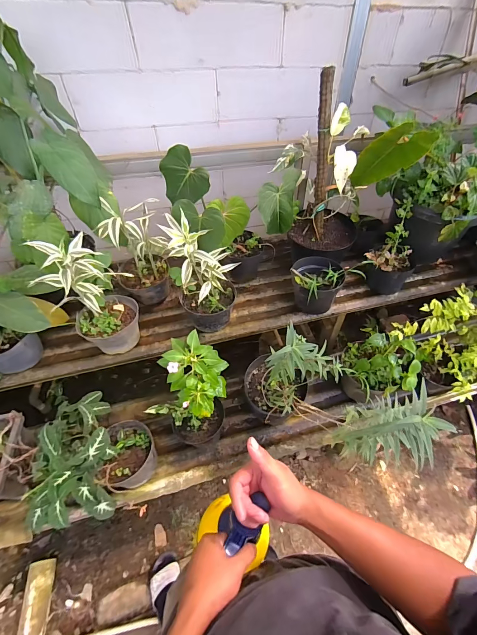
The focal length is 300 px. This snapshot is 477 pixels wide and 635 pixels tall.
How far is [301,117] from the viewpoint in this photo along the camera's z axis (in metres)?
1.468

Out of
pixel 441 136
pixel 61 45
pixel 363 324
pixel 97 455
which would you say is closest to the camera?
pixel 97 455

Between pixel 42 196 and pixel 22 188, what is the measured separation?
41mm

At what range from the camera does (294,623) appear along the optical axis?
0.952 feet

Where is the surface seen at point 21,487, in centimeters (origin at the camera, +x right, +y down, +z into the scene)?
(-64.6, 51.1, 99.4)

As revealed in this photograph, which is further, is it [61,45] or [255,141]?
[255,141]

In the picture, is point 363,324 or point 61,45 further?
point 363,324

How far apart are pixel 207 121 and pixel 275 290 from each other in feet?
2.995

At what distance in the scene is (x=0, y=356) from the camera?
3.003 ft

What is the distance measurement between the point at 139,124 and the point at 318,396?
1421 millimetres

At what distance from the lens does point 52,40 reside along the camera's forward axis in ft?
3.714

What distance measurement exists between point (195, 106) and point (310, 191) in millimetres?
687

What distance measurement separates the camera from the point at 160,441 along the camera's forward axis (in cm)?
113.7

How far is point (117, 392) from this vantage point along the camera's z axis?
1872mm

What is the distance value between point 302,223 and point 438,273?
62.4cm

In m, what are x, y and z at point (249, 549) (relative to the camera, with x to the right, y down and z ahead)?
(0.020, 0.337, 0.452)

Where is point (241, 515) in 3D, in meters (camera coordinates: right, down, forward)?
(0.008, 0.255, 0.399)

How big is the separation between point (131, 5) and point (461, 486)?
238.0 centimetres

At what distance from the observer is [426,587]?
345 mm

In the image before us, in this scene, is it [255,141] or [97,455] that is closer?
[97,455]

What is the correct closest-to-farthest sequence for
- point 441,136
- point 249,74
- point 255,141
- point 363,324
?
point 441,136 → point 249,74 → point 255,141 → point 363,324

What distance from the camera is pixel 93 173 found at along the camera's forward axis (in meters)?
0.790

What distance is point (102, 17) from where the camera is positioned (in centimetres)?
109.9
